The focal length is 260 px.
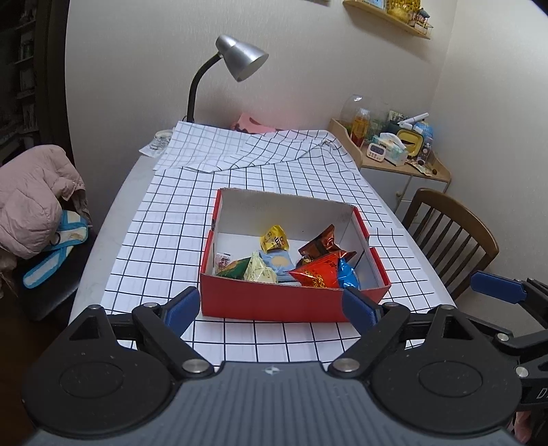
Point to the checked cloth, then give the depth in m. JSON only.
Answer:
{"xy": [164, 240], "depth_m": 0.487}

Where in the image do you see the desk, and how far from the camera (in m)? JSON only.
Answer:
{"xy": [113, 213], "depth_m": 0.518}

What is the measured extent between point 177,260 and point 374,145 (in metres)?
0.884

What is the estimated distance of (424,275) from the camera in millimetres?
535

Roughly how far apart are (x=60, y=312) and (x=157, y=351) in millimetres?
872

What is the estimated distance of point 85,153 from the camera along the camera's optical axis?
96.1 centimetres

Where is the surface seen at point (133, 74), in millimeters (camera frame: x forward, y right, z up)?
(806, -571, 634)

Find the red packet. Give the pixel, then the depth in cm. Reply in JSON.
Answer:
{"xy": [316, 272], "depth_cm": 39.4}

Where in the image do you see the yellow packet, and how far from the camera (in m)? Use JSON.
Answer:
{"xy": [274, 238], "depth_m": 0.495}

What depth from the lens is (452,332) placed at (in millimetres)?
75

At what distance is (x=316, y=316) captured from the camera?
15.26 inches

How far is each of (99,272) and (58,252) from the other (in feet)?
1.852

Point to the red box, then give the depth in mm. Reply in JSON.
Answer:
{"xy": [274, 303], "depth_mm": 354}

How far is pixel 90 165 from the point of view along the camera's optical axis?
100.6 cm

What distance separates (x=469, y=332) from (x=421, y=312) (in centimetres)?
47.8

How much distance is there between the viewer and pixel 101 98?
82.8 cm

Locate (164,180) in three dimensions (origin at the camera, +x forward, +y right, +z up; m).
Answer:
(0.649, -0.291, 0.132)

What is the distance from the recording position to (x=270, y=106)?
40.77 inches

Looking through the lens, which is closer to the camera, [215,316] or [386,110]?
[215,316]

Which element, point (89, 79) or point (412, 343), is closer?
point (412, 343)

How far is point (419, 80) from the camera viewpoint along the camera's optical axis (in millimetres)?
1015

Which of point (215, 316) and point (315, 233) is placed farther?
point (315, 233)
